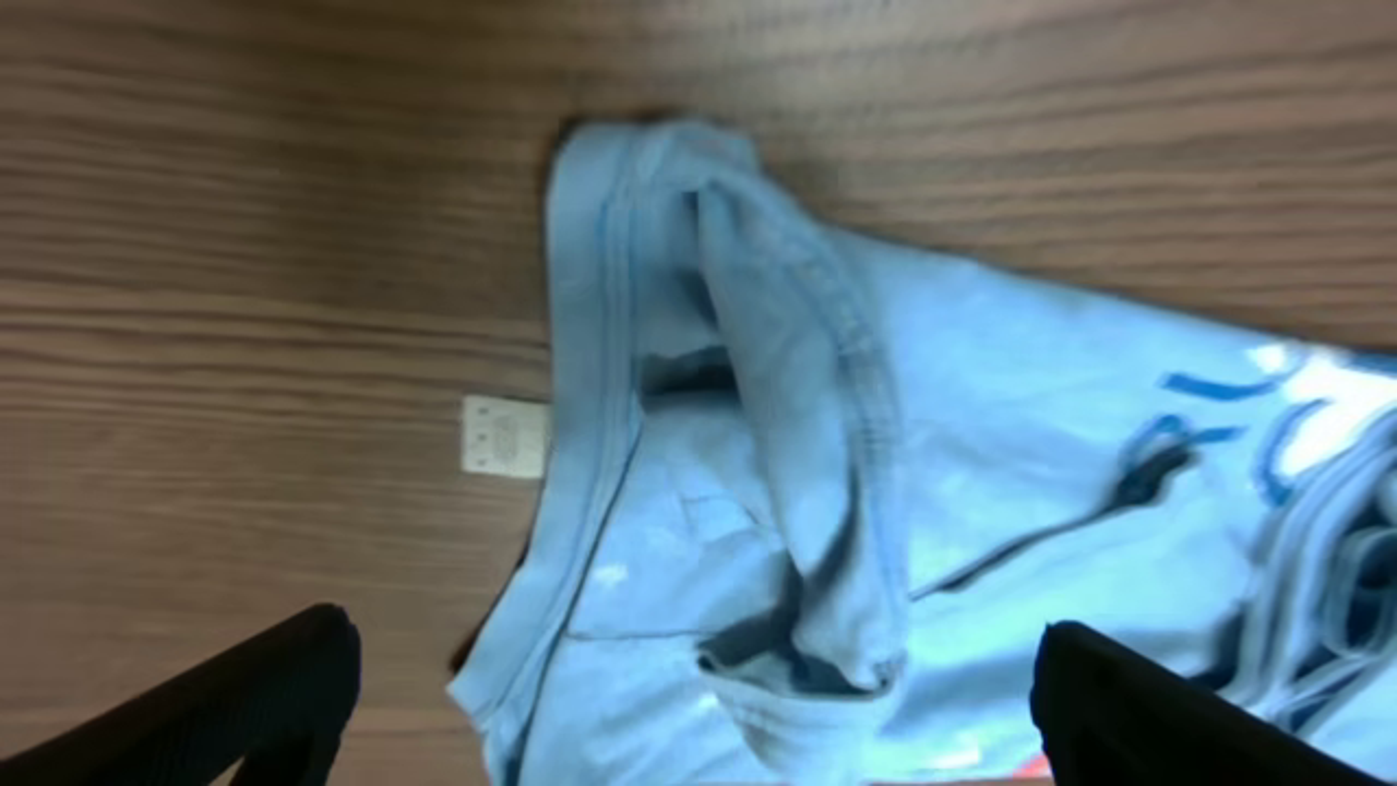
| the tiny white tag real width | 0.9 in |
